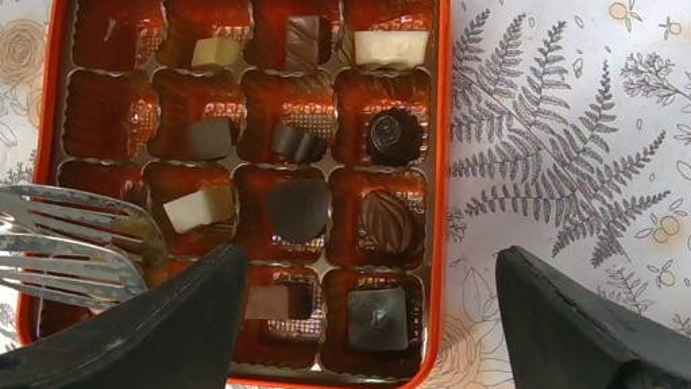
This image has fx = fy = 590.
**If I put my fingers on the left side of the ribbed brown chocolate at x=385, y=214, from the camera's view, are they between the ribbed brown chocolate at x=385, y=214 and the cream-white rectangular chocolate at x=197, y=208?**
yes

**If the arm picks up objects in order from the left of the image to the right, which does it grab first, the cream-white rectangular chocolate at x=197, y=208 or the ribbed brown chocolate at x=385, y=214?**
the cream-white rectangular chocolate

